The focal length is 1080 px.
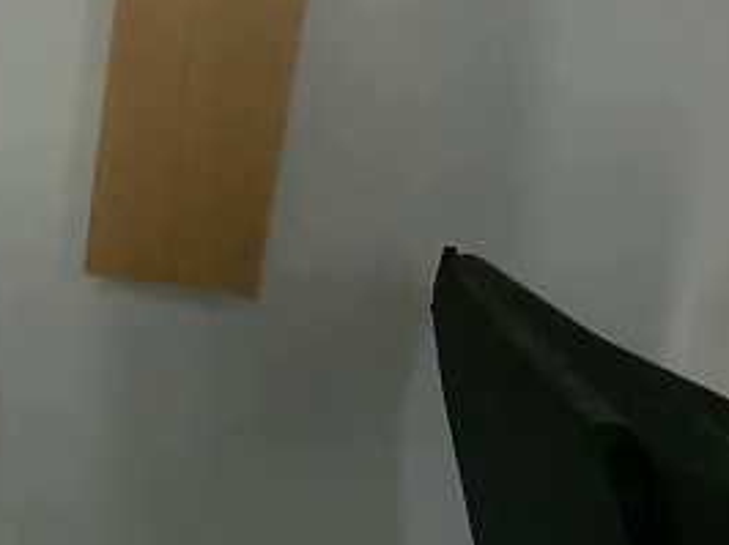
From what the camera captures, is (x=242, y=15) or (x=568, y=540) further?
(x=242, y=15)

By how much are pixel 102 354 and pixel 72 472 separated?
21 millimetres

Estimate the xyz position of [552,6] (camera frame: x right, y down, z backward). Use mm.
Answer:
(26, -38, -153)

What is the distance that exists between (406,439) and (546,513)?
66 millimetres

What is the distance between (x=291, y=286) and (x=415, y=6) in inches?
1.79

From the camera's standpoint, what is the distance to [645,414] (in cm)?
9.4

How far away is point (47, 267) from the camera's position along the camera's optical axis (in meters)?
0.162

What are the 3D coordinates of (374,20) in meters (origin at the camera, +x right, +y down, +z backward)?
(0.001, -0.036, -0.152)

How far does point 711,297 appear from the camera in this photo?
16.7 cm

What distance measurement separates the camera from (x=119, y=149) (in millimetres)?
144

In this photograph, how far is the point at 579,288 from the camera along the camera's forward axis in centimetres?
16.6

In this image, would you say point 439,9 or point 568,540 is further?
point 439,9

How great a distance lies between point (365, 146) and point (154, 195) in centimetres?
3.2

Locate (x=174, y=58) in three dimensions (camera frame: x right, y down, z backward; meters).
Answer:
(-0.026, -0.029, -0.141)

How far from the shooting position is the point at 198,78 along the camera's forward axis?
5.59 inches

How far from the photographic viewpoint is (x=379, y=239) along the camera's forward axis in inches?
6.40

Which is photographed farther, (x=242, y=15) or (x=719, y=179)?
(x=719, y=179)

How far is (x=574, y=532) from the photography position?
0.100 m

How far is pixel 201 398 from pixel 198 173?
41mm

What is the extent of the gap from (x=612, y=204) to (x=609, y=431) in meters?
0.077

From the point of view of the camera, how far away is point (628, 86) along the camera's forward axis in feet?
0.514

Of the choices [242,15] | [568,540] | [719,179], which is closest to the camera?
[568,540]

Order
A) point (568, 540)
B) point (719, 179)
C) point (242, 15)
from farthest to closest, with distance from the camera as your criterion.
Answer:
point (719, 179)
point (242, 15)
point (568, 540)
